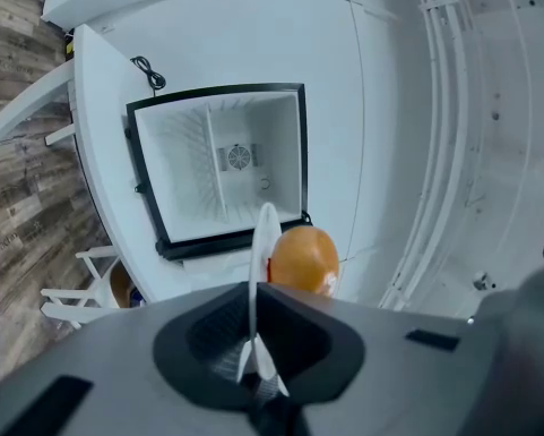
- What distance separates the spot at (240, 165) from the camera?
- 61.7 cm from the camera.
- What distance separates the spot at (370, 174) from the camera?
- 144.8 cm from the camera.
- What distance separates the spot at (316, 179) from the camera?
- 127.9 cm from the camera.
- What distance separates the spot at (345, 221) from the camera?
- 162.2 cm from the camera.
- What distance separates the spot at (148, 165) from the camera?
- 35.2 cm from the camera.
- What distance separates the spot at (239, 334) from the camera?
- 10.0 cm from the camera.
